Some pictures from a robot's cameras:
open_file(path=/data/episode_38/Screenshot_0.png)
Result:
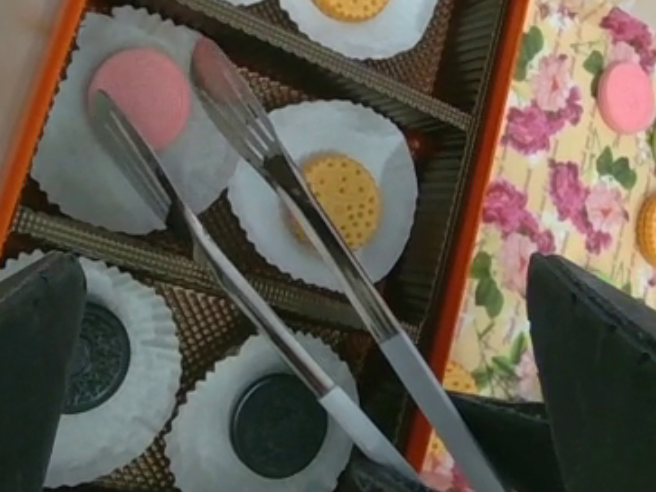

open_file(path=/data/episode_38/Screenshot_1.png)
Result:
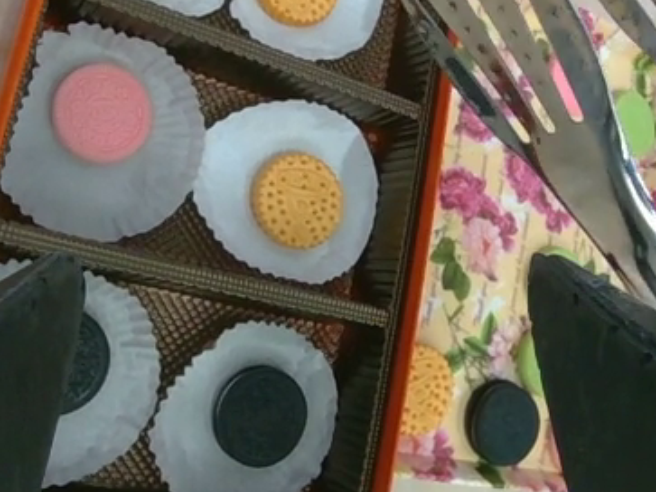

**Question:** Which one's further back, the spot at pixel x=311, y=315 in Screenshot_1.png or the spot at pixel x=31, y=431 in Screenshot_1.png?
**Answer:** spot at pixel x=311, y=315 in Screenshot_1.png

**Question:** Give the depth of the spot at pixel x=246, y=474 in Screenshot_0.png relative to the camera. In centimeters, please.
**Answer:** 35.8

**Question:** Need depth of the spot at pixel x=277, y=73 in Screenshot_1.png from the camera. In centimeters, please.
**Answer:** 35.9

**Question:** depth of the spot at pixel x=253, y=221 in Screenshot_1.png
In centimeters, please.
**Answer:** 38.4

